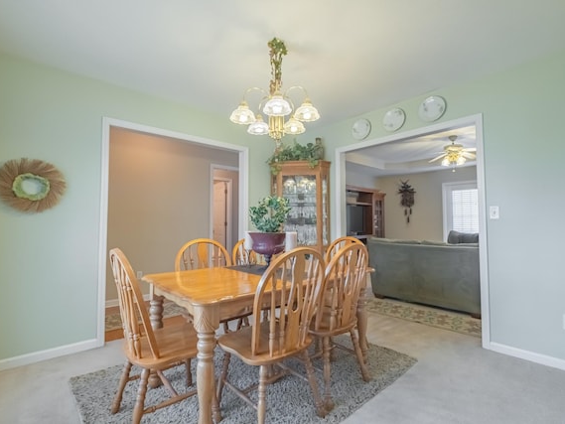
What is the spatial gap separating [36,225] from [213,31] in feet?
6.87

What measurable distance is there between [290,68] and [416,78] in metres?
1.18

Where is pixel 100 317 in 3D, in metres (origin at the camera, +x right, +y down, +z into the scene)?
(-1.65, 0.96, 2.71)

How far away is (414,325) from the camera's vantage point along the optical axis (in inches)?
125

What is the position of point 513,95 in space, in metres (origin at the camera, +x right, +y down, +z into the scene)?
(1.96, -0.99, 2.53)

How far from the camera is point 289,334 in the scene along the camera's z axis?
5.05 ft

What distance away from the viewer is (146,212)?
4.26 m

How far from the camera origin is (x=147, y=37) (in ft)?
7.00

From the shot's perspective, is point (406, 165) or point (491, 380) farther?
point (406, 165)

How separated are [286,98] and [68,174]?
2.03 metres

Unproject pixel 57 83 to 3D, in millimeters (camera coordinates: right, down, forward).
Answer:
(-1939, -1101, 2565)

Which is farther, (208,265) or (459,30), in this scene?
(208,265)

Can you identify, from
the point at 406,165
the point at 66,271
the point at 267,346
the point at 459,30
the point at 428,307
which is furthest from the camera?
the point at 406,165

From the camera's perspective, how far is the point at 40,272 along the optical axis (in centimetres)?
245

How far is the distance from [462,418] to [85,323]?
2.92m

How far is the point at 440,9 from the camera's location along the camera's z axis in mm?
1854

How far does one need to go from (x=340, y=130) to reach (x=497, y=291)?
8.00 feet

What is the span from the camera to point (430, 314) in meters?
3.54

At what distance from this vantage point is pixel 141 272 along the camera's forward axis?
13.7 feet

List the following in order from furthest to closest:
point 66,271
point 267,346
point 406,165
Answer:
point 406,165, point 66,271, point 267,346

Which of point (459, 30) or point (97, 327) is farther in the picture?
point (97, 327)

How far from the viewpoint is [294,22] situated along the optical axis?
1.95 meters

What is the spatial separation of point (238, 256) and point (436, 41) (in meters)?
2.44
